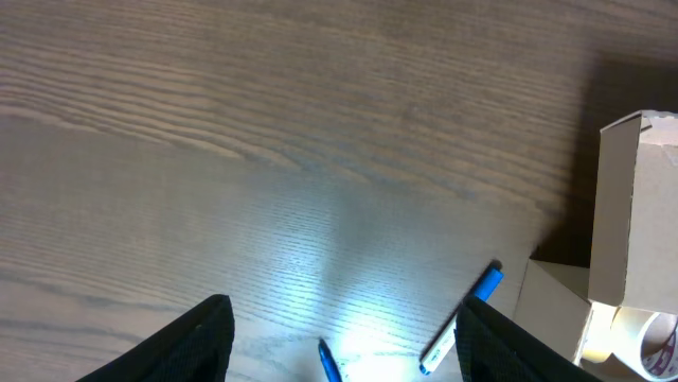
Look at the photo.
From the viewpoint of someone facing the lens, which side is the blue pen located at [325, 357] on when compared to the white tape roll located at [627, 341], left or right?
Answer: right
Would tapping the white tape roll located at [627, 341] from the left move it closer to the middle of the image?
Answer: no
